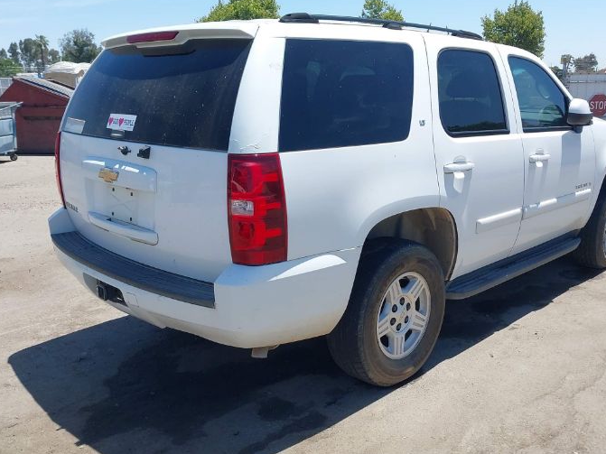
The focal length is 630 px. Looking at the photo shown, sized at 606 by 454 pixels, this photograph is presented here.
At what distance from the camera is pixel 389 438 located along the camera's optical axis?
3.31m

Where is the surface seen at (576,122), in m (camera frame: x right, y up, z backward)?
(2.19, 0.84, -4.98)

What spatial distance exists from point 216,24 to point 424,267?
1839mm

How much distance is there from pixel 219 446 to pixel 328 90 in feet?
6.37

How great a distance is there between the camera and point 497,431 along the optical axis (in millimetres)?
3346

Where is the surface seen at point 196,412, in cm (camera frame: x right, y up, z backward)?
(-61, -105, -361)

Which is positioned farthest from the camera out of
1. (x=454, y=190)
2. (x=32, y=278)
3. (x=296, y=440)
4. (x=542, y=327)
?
(x=32, y=278)

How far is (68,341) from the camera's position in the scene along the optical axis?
15.2 ft

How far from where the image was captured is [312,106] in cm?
324

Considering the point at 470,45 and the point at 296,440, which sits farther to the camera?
the point at 470,45

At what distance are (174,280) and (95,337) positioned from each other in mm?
1746

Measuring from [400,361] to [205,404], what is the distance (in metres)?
1.19

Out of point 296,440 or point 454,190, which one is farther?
point 454,190

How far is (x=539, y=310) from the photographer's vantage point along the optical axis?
507 cm

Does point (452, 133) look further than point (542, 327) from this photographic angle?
No

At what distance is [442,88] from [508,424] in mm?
2064

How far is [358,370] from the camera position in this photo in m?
3.63

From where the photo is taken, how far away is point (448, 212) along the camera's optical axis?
3.93 m

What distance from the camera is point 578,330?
463cm

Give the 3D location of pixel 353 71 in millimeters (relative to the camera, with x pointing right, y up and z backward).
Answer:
(283, 866, -3514)

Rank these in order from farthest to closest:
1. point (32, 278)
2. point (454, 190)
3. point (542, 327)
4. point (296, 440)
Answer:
point (32, 278), point (542, 327), point (454, 190), point (296, 440)

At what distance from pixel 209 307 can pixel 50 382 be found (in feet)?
5.29

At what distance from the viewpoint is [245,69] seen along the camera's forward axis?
10.1ft
